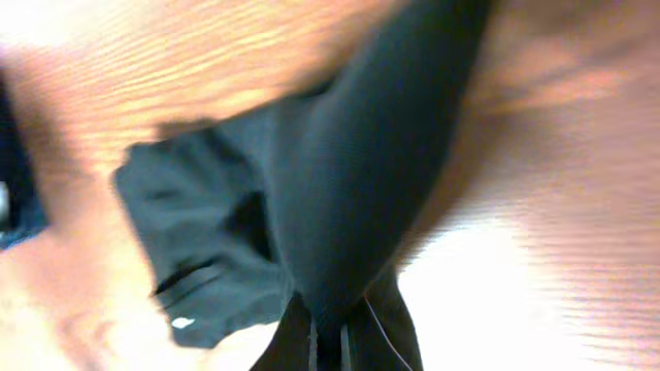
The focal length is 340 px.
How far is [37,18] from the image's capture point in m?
0.377

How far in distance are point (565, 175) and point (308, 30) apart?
0.599ft

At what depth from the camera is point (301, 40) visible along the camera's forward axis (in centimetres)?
23.5

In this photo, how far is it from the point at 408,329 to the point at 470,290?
0.187 ft

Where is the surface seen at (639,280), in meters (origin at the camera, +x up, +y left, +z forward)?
(-0.051, -0.165, 0.175)

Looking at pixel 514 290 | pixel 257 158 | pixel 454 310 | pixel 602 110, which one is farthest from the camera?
pixel 257 158

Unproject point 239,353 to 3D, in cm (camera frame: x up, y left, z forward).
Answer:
(-17.1, 8.8, 33.5)

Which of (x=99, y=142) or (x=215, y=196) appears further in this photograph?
(x=99, y=142)

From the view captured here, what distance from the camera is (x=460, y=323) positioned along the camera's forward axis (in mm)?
224

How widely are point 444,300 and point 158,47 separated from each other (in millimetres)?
318

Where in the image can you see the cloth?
[340, 196]

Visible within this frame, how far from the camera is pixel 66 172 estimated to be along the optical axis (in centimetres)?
41.6

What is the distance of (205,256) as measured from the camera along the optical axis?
314 mm

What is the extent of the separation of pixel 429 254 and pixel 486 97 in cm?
10.5

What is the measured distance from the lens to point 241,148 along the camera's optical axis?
27.5 cm

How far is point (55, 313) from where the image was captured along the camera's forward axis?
518 millimetres

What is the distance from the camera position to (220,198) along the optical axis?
11.46 inches

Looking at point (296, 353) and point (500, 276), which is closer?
point (296, 353)
